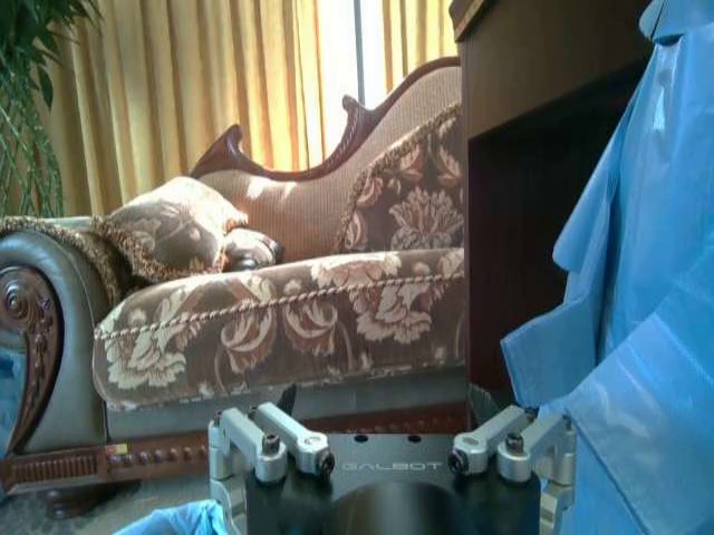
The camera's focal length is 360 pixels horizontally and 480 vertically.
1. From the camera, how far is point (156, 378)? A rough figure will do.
about 87 cm
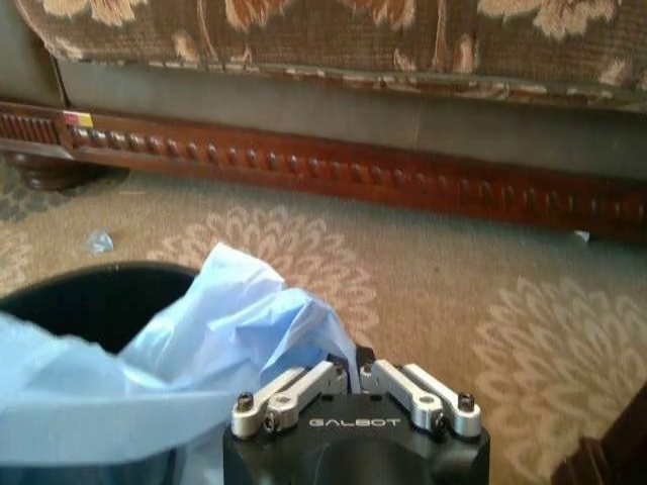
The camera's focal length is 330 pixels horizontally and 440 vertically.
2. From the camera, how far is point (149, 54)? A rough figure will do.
about 49 cm
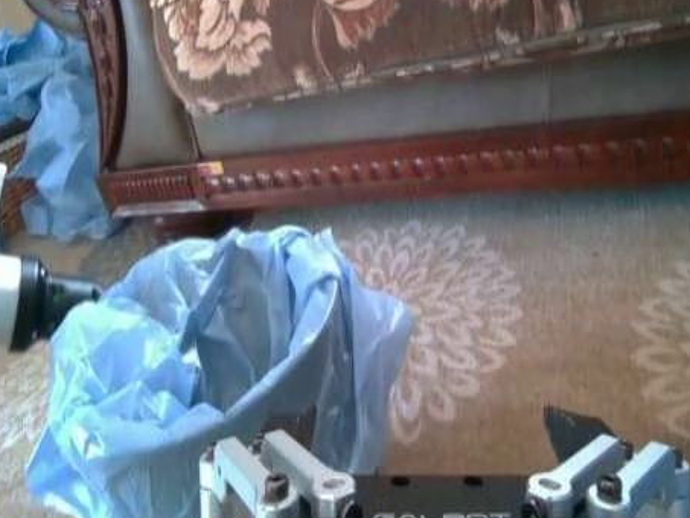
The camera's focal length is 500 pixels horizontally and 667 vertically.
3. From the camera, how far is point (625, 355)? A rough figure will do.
about 63 cm
